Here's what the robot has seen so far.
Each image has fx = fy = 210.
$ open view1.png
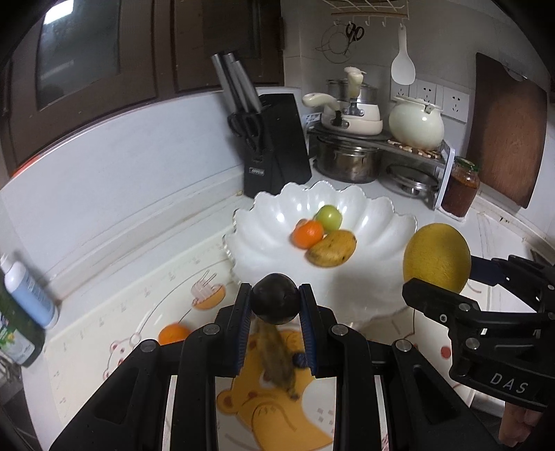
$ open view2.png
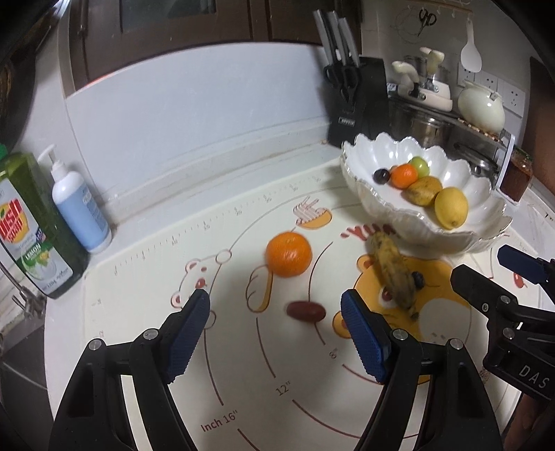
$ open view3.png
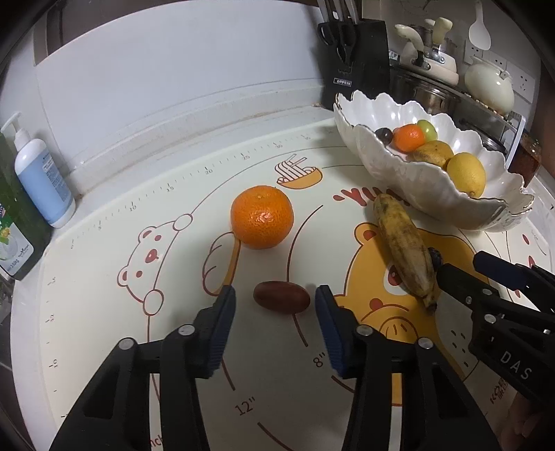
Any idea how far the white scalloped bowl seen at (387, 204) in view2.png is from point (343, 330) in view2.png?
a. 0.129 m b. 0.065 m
a
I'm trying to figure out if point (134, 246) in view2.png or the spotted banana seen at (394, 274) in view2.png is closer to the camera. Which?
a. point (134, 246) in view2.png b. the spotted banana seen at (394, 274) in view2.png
b
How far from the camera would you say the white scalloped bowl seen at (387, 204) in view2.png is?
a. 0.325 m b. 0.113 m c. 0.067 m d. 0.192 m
d
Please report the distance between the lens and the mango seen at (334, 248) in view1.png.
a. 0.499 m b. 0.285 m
b
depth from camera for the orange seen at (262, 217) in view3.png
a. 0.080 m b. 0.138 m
b
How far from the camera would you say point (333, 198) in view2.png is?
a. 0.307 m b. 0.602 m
a
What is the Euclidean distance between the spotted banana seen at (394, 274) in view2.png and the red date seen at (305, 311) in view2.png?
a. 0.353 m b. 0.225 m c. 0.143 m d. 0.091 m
d
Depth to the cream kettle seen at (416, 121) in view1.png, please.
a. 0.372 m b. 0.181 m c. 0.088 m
a
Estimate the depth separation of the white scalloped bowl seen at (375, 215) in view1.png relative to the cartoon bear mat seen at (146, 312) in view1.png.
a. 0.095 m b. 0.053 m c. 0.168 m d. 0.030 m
a
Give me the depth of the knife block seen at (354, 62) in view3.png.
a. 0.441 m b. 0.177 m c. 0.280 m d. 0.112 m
c
